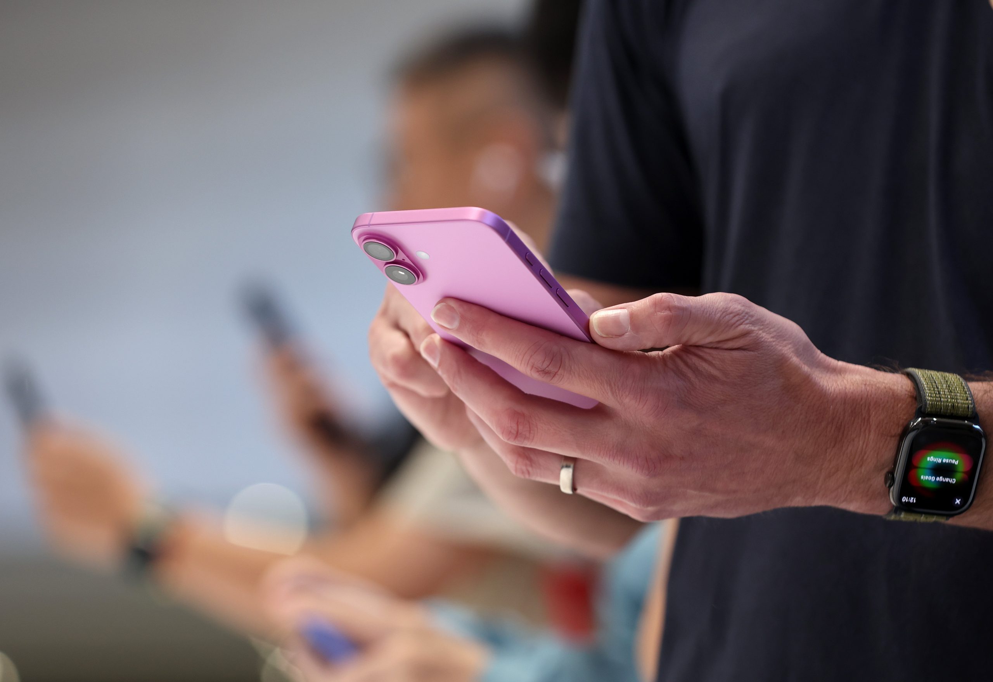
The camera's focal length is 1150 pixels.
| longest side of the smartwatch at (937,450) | 2 inches |
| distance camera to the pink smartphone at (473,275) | 17 inches |
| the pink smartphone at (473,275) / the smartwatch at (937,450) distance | 8 inches |
